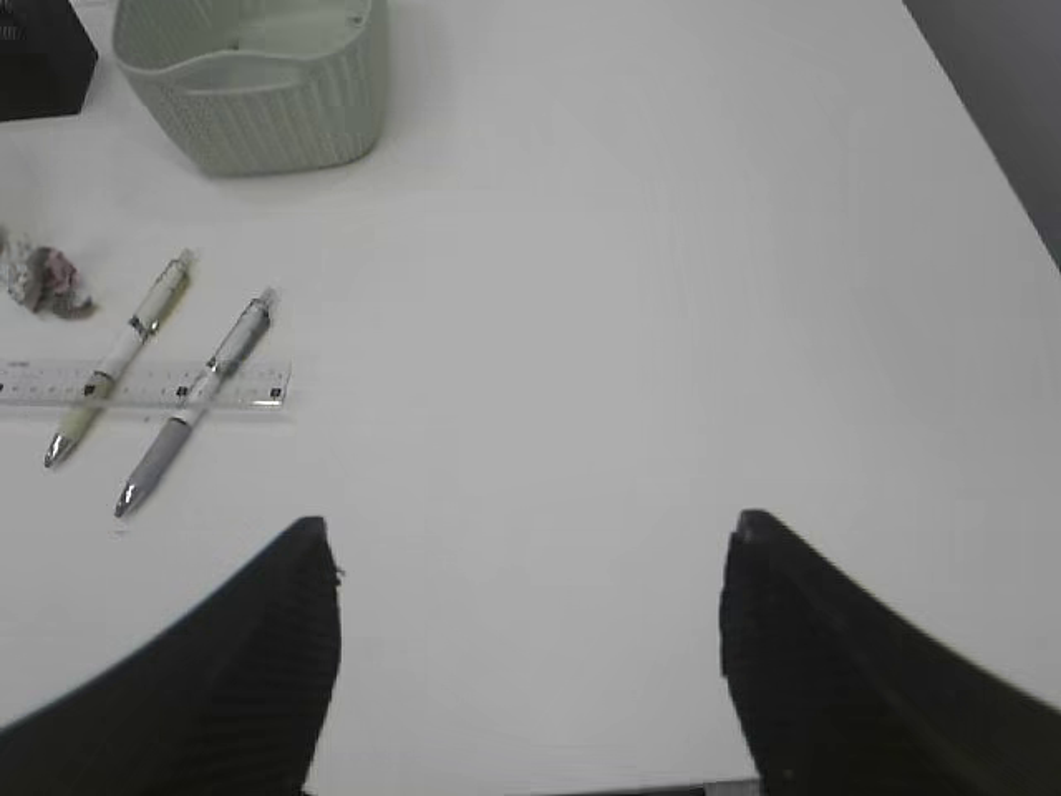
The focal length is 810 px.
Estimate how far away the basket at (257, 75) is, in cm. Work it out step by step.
Real span: about 14.4 cm
Opposite edges: (133, 88), (387, 88)
Apparent span = 387 - 133 = 254 px
Distance = focal length * real span / apparent span = 810 * 14.4 / 254 = 45.9 cm
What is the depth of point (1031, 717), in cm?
6.9
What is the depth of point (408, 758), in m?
0.341
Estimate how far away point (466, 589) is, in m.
0.378
